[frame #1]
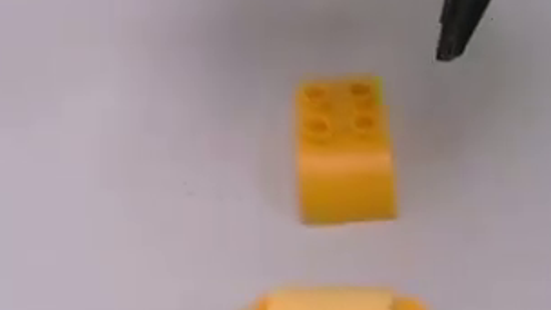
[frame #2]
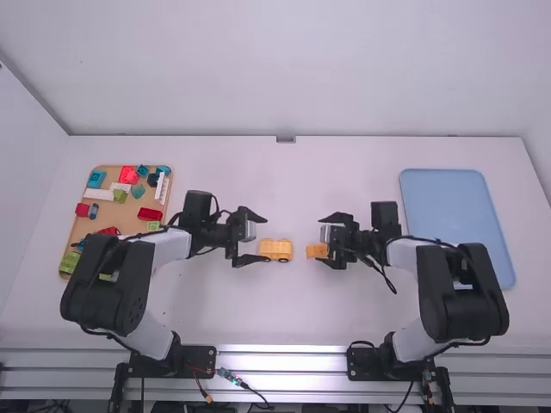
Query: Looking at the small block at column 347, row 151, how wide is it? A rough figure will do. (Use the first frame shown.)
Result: 3 cm.
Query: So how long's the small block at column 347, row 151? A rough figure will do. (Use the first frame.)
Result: 5 cm.
